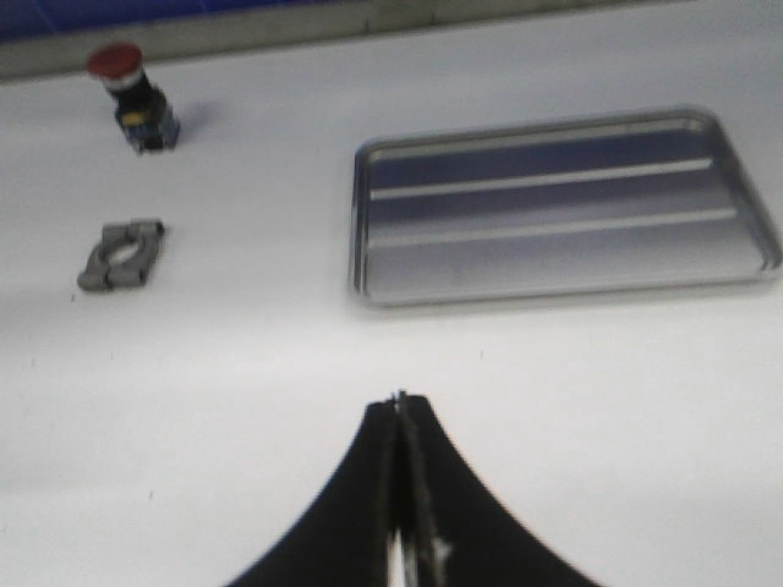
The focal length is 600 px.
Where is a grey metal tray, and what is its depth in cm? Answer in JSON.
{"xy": [640, 201], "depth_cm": 36.4}
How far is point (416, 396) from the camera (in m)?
0.307
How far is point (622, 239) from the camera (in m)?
0.349
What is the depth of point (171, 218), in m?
0.414
